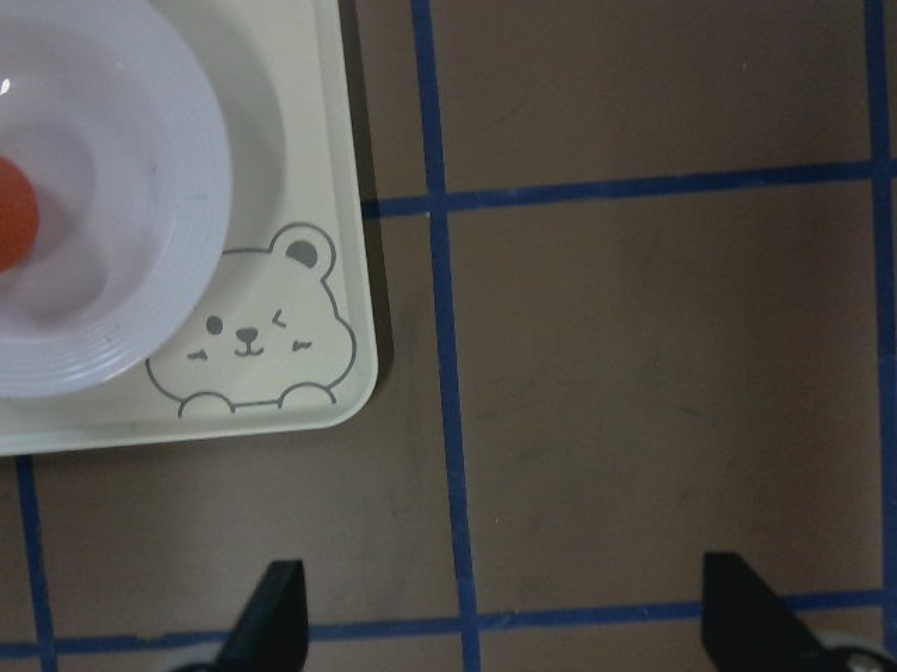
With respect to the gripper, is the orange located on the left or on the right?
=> left
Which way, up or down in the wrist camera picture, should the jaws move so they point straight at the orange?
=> up
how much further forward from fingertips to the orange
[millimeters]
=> 187
